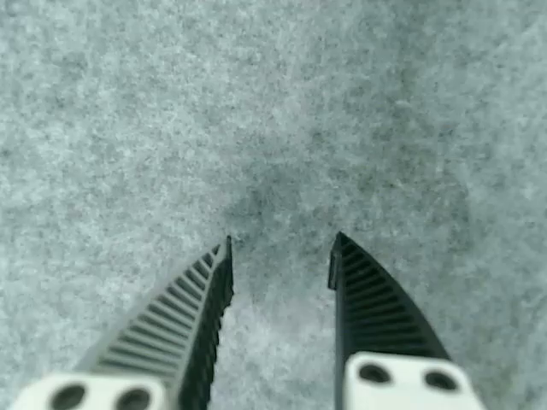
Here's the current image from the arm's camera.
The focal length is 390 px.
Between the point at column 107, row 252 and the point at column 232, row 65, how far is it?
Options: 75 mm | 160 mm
75 mm

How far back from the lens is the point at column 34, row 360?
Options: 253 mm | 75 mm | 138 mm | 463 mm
138 mm

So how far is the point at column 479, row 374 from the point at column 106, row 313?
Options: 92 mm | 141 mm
141 mm

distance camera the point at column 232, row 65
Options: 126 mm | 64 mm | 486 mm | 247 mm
126 mm

